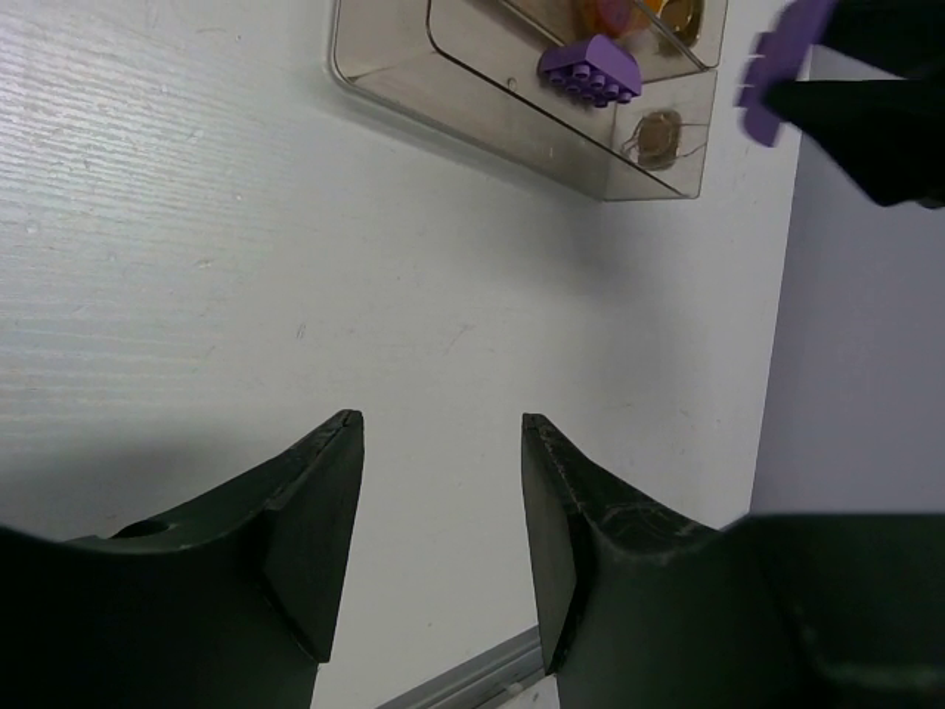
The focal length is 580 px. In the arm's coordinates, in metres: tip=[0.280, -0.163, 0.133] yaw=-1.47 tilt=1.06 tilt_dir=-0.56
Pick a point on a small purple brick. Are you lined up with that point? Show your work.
Small purple brick: at (601, 73)
Spot straight below the gripper: (228, 376)
Error right in the picture ~ 0.205 m
Error up in the picture ~ 0.156 m
Picture right, in the arm's axes = (cos(yaw), sin(yaw)) = (cos(-1.47), sin(-1.47)) = (0.101, -0.995)
Picture up, in the arm's axes = (-sin(yaw), cos(yaw)) = (0.995, 0.101)
Move = error right * picture right + error up * picture up = 0.205 * (0.101, -0.995) + 0.156 * (0.995, 0.101) = (0.176, -0.188) m
Target = tip + move = (0.280, -0.163) + (0.176, -0.188) = (0.456, -0.351) m
Distance to move = sqrt(0.176**2 + (-0.188)**2) = 0.258 m
Lined up (within 0.02 m)? 0.258 >= 0.02, so no
